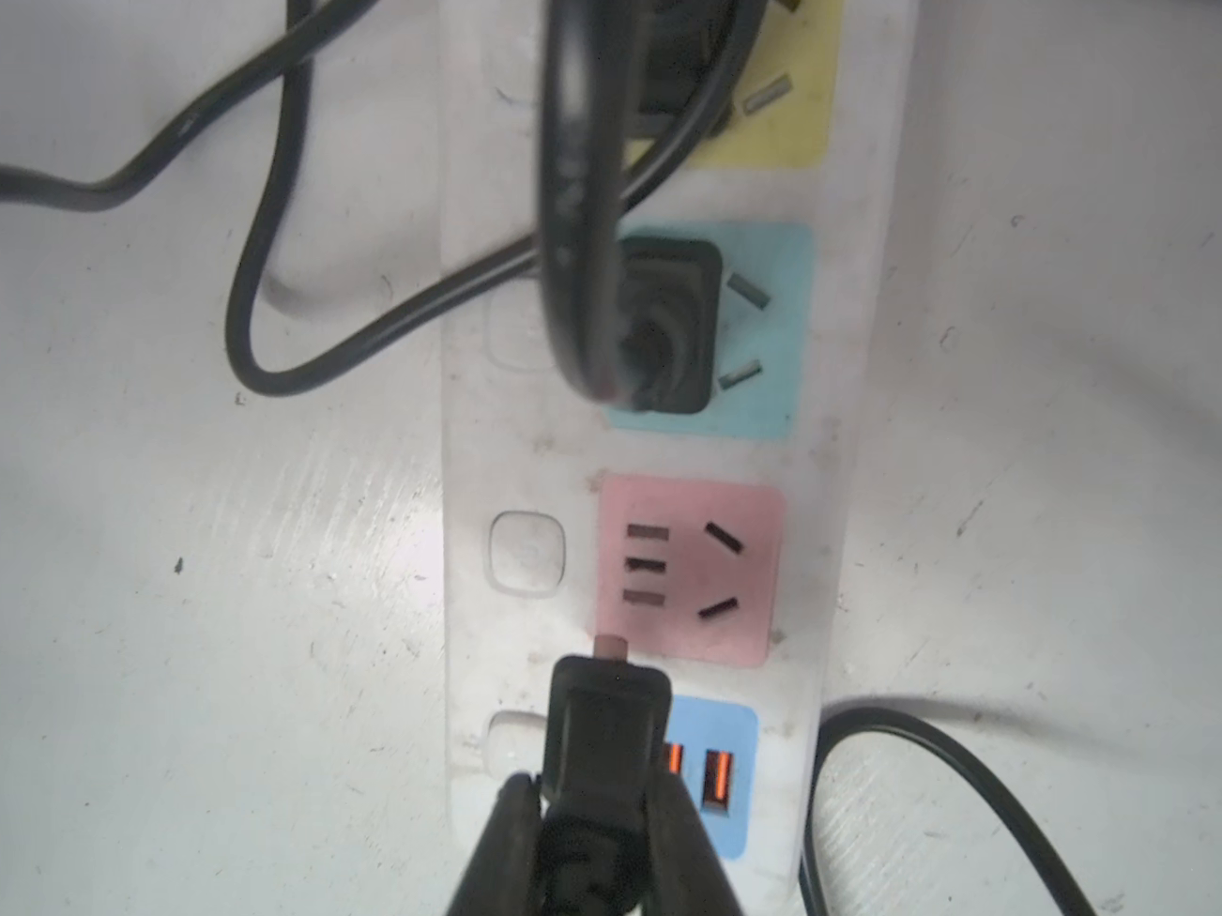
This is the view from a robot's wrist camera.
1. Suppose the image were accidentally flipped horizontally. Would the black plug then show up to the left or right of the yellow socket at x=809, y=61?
right
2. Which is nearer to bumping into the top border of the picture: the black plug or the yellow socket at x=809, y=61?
the yellow socket
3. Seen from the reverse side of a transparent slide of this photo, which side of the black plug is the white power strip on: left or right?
left
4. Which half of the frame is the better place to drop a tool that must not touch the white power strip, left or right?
left
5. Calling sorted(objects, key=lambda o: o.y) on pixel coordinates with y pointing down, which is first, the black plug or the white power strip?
the white power strip
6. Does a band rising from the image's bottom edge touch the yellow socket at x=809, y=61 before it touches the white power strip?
no
